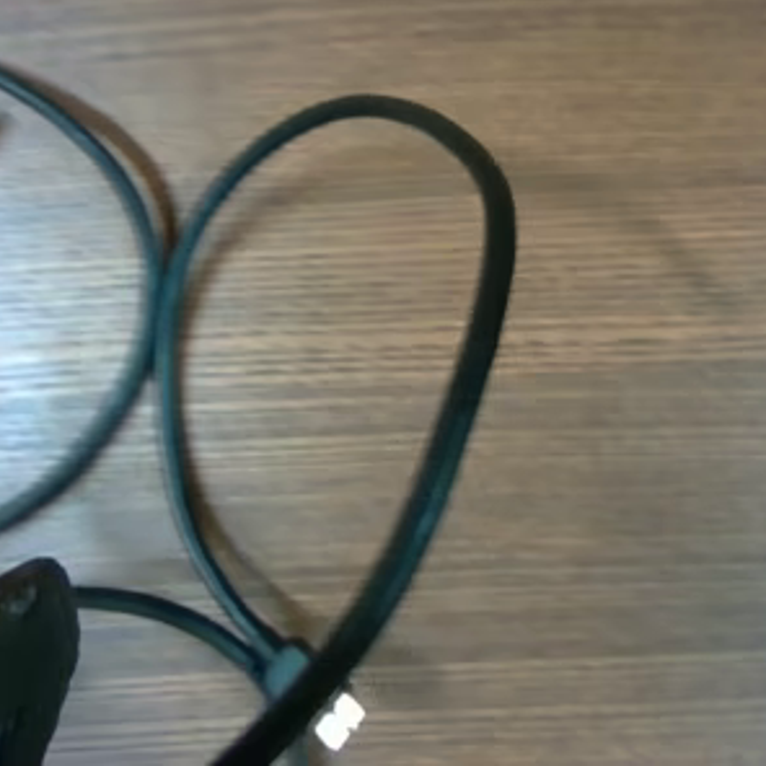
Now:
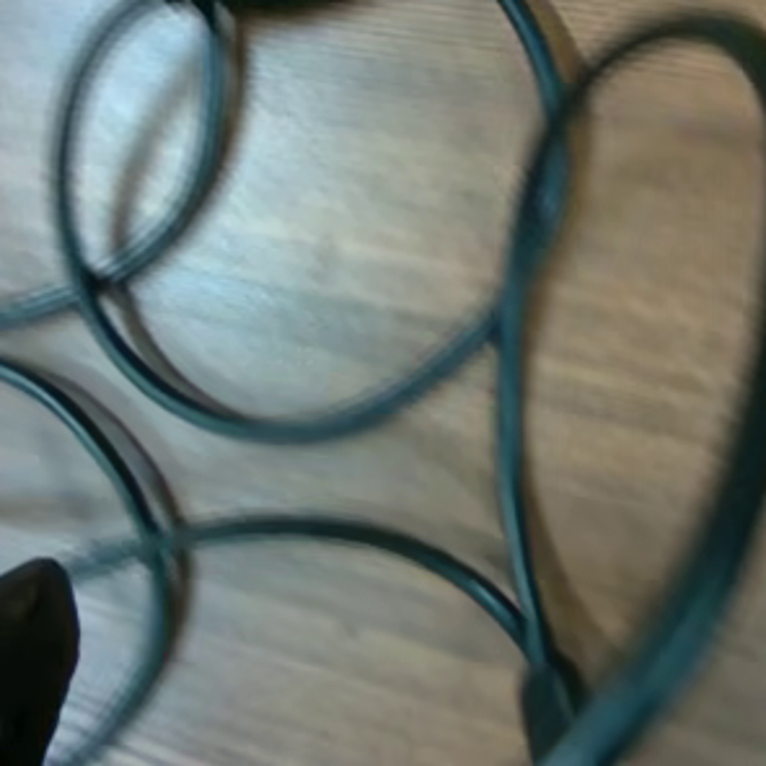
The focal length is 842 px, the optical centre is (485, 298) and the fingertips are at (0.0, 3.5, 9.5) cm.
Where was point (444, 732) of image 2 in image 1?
[181, 741]
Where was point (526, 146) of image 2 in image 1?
[140, 240]
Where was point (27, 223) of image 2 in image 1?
out of view
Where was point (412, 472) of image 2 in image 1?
[95, 529]
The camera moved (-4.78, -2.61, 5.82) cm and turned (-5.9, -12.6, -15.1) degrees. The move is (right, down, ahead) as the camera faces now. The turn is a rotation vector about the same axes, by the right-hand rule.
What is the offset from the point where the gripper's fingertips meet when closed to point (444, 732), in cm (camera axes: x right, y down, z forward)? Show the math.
In image 1: (181, 741)
Lens distortion: small
Corrected for the turn = (181, 741) rotated by (5.9, 12.6, 15.1) degrees = (302, 552)
Parallax in y = 552 - 732 = -180 px
Pixels from centre = 552 - 298 = 254 px
Depth = (focal length * move down - pixels from centre * move ahead) / parallax = (842 * (-2.61) - 254 * 5.82) / (-180) = (-2197.62 - 1478.28) / (-180) = -3675.9 / (-180) = 20.4 cm
Right of the camera = (x - centre x) * depth / focal length = (444 - 485) * 20.4 / 842 = -1.0 cm
Down from the camera = (y - centre y) * depth / focal length = (732 - 298) * 20.4 / 842 = 10.5 cm
Offset = (right, down, depth) - fingertips = (-1.0, 10.5, 20.4) - (0.0, 3.5, 9.5) = (-1.0, 7.0, 10.9) cm
Between the fingers? no
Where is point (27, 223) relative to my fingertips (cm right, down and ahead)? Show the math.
In image 1: out of view, so can't triangulate
Estimated depth ~ 22.4 cm
Right of the camera = (x - centre x) * depth / focal length = (27 - 485) * 22.4 / 842 = -12.2 cm
Down from the camera = (y - centre y) * depth / focal length = (223 - 298) * 22.4 / 842 = -2.0 cm
Offset = (right, down, depth) - fingertips = (-12.2, -2.0, 22.4) - (0.0, 3.5, 9.5) = (-12.2, -5.5, 12.9) cm
Between the fingers? no
